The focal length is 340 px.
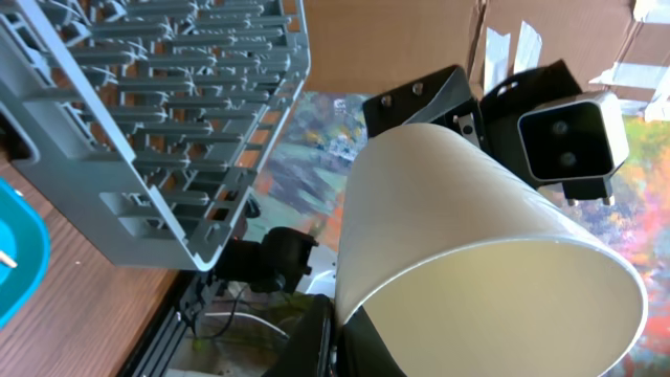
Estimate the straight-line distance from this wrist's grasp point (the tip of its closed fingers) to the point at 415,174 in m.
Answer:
0.04

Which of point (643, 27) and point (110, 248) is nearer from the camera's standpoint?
point (110, 248)

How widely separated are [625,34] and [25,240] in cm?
103.2

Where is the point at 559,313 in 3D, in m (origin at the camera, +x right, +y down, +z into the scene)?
(0.068, 0.038, 0.103)

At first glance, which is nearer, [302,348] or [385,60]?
[302,348]

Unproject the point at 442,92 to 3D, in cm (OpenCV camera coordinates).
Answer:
(5.8, -5.3, 18.6)

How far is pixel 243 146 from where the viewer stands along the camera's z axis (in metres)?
0.50

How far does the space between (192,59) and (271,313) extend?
137.7 cm

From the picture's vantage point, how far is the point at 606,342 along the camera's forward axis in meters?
0.09

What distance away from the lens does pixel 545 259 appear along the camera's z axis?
109 millimetres

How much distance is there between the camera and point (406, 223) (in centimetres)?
8.1

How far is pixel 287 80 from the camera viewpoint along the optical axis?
2.051 feet

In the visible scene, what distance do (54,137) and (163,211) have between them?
90mm

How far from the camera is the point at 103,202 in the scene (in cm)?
28.3

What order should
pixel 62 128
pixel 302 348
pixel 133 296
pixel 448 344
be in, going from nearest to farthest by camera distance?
pixel 302 348 < pixel 448 344 < pixel 62 128 < pixel 133 296

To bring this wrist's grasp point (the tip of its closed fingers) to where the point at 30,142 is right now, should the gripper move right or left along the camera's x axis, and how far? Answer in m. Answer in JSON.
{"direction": "left", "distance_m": 0.218}

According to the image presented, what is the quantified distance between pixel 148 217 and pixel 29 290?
9.8 cm

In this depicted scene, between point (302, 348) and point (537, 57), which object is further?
point (537, 57)

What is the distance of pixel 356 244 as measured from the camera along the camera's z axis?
89mm

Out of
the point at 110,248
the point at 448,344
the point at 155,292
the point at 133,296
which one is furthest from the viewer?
the point at 155,292

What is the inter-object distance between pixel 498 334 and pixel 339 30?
2.549 ft

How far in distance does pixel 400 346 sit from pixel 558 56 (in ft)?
2.83

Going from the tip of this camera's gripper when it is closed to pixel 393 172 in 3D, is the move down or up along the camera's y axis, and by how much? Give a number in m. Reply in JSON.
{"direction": "up", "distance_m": 0.039}

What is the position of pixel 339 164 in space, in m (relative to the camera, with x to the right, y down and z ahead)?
(0.009, -0.072, 1.009)

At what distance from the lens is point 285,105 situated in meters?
0.57

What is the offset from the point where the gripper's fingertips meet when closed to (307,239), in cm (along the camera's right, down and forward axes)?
(-4.1, 3.8, 39.7)

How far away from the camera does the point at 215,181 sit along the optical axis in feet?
1.47
